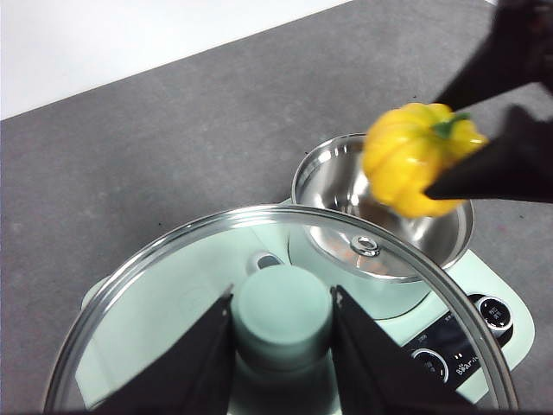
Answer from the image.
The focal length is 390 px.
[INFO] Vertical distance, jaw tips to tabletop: 11.4 in.
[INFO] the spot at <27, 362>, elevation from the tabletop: 0.0 in.
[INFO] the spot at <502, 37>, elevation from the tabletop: 11.5 in.
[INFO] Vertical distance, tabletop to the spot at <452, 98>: 9.9 in.
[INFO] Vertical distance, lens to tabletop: 16.0 in.
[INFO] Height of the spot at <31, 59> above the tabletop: 2.9 in.
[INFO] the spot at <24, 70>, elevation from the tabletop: 2.5 in.
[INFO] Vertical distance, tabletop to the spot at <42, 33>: 4.1 in.
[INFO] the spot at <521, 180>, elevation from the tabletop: 10.9 in.
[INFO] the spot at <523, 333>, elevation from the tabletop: 2.2 in.
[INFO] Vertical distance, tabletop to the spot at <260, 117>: 0.0 in.
